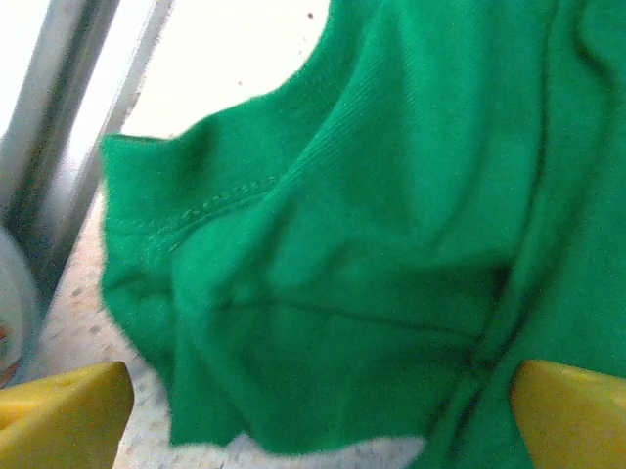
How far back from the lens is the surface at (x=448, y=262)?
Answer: 9 centimeters.
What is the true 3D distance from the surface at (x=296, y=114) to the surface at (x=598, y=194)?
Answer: 7 centimeters.
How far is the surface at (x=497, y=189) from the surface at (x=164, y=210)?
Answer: 7 centimeters.
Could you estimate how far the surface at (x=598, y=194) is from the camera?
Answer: 9 centimeters.
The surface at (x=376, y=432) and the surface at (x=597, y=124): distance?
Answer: 9 centimeters.
